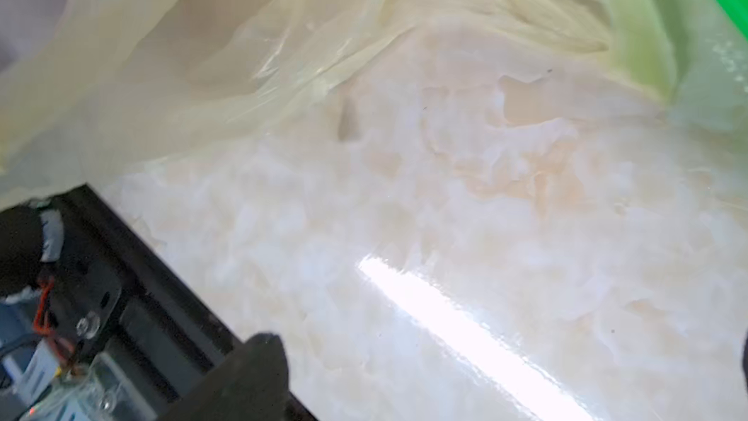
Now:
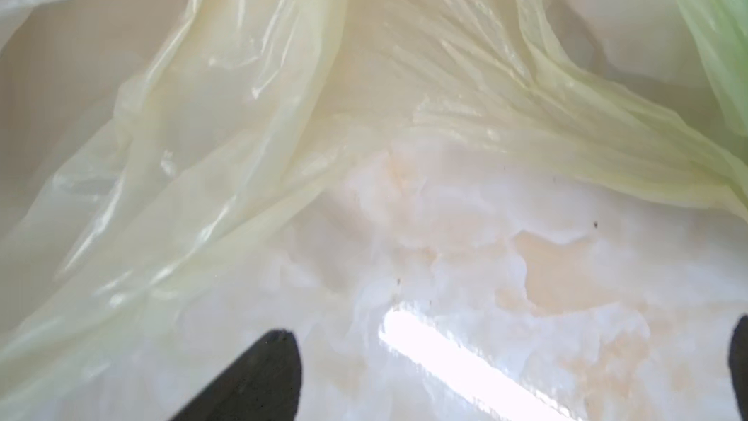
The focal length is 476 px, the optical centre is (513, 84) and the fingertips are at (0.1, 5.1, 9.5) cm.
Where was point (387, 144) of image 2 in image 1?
[426, 22]
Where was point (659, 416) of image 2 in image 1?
[580, 186]
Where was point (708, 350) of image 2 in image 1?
[614, 145]
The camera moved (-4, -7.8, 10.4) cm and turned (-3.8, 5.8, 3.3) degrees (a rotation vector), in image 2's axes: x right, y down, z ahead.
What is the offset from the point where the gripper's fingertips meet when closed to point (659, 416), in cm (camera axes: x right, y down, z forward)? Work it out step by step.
In image 1: (580, 186)
Lens distortion: small
Without the rotation = (580, 186) rotated by (3.8, -5.8, -3.3) degrees = (536, 150)
Disparity in y = 150 - 416 = -266 px
Pixels from centre = 150 - 84 = 66 px
Depth = (focal length · move down - pixels from centre · move ahead) / disparity = (476 · (-7.8) - 66 · 10.4) / (-266) = (-3712.8 - 686.4) / (-266) = -4399.2 / (-266) = 16.5 cm
Right of the camera ≈ 5.1 cm
Down from the camera ≈ 10.7 cm
From the fingertips = (right, down, depth) - fingertips = (5.1, 10.7, 16.5) - (0.1, 5.1, 9.5) = (5.0, 5.6, 7.0) cm
Between the fingers? no
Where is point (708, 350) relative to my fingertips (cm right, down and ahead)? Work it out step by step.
In image 1: (614, 145)
Lens distortion: small
Without the rotation = (614, 145) rotated by (3.8, -5.8, -3.3) degrees = (566, 108)
Disparity in y = 108 - 350 = -242 px
Pixels from centre = 108 - 84 = 24 px
Depth = (focal length · move down - pixels from centre · move ahead) / disparity = (476 · (-7.8) - 24 · 10.4) / (-242) = (-3712.8 - 249.6) / (-242) = -3962.4 / (-242) = 16.4 cm
Right of the camera ≈ 6.7 cm
Down from the camera ≈ 8.6 cm
From the fingertips = (right, down, depth) - fingertips = (6.7, 8.6, 16.4) - (0.1, 5.1, 9.5) = (6.6, 3.5, 6.9) cm
Between the fingers? no
